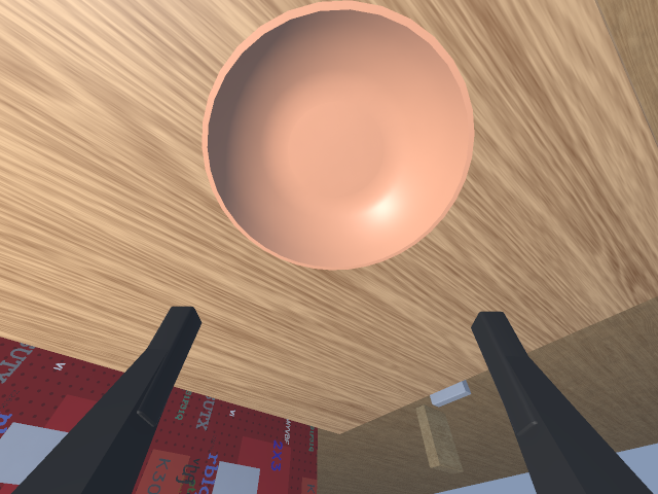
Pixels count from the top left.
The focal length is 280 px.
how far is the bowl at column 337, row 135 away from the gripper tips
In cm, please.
About 13.0 centimeters.
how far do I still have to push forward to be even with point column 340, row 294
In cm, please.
About 12.8 centimeters.
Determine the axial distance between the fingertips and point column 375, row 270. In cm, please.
About 13.0 centimeters.
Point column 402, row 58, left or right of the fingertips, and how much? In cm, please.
Right by 3.4 centimeters.
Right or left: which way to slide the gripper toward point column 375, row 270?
Right.
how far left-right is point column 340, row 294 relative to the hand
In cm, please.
Right by 0.7 centimeters.
